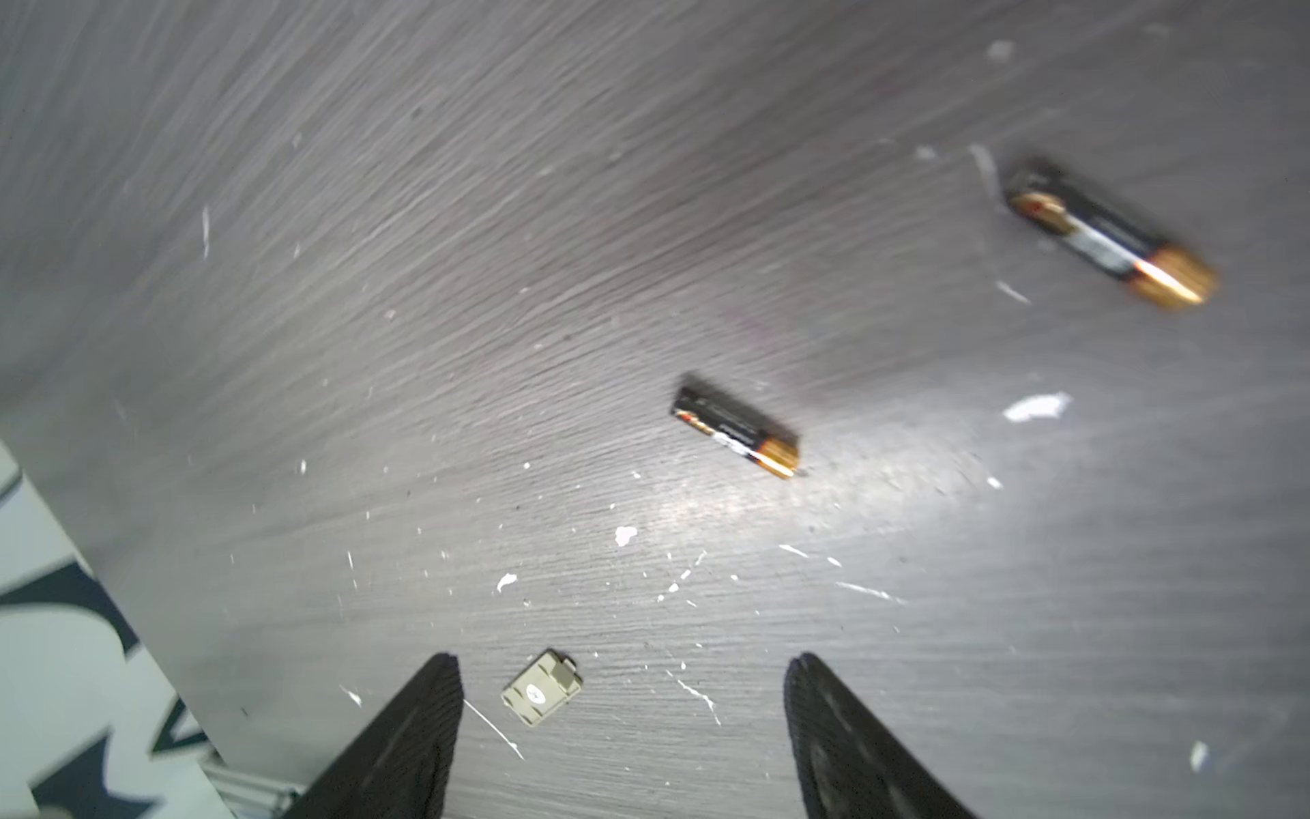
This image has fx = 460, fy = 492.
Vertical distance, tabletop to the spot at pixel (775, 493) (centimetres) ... 0.0
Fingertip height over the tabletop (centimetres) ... 8.3
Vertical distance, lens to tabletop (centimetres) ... 14.7
